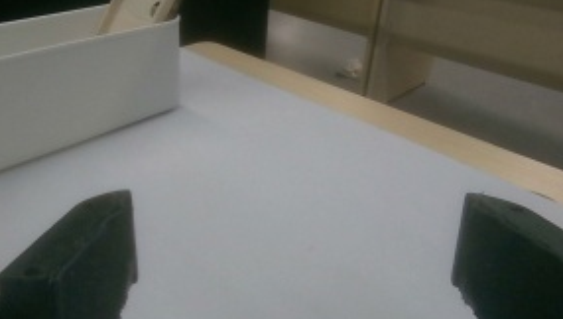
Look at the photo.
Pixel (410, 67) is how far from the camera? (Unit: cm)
214.4 cm

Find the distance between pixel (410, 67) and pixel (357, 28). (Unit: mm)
407 mm

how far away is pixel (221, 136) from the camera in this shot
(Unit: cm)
41.6 cm

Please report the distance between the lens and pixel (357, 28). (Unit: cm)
189.6 cm

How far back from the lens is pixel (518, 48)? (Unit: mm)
1516 mm

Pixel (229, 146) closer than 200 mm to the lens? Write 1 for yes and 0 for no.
0

